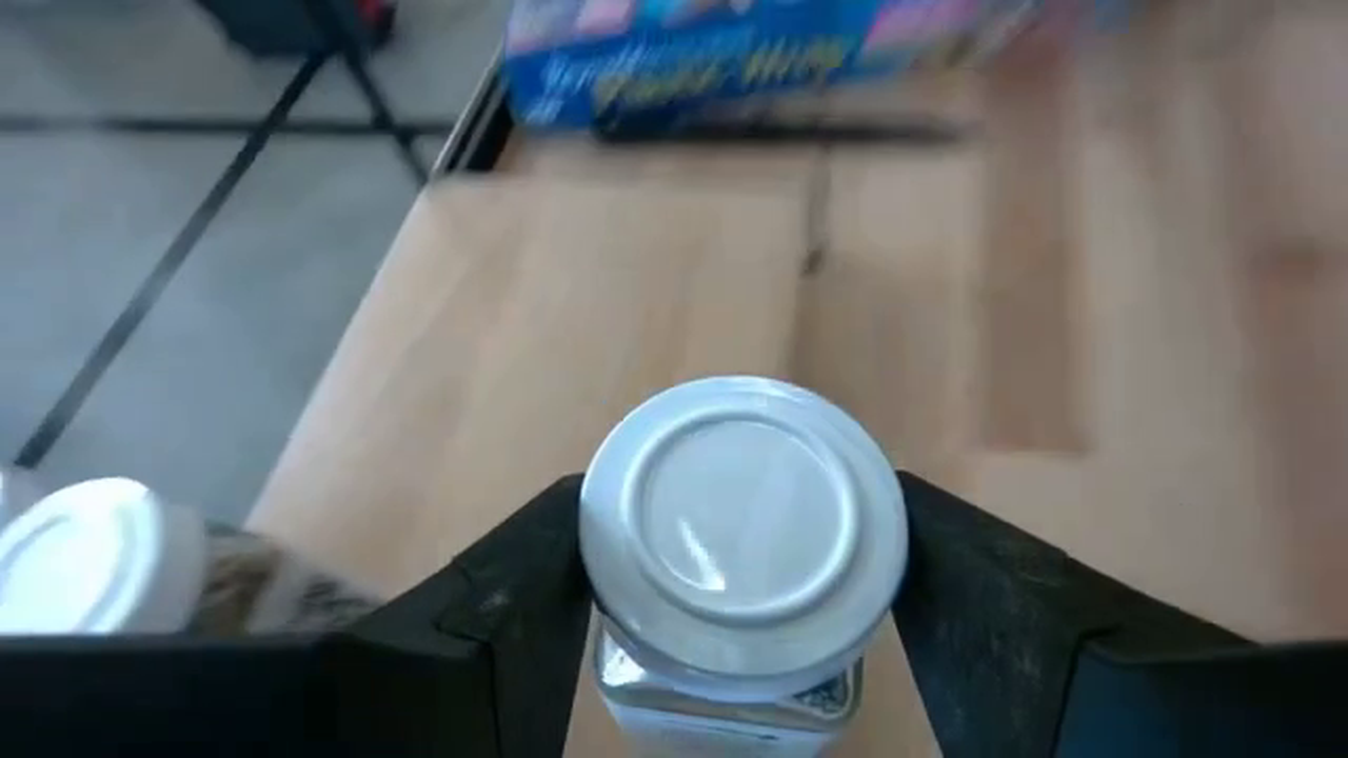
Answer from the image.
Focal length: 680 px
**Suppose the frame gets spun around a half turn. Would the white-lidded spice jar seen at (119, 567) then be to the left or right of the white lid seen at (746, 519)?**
right

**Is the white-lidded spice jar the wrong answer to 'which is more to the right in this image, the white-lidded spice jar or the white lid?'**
yes

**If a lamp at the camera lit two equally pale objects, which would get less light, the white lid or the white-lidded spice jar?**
the white-lidded spice jar

